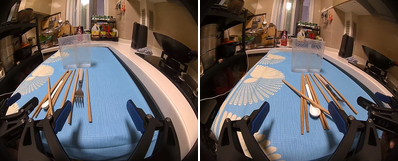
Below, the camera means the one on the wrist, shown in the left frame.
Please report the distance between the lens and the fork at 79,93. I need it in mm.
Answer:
It's roughly 208 millimetres from the lens.
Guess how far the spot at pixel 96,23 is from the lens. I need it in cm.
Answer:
The spot at pixel 96,23 sits about 100.2 centimetres away.
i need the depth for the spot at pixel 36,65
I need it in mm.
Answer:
The depth is 735 millimetres.
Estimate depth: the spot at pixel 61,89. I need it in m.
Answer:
Looks like 0.216 metres.
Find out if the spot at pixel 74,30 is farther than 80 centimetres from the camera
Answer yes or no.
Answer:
yes
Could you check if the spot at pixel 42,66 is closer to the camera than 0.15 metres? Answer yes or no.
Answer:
no
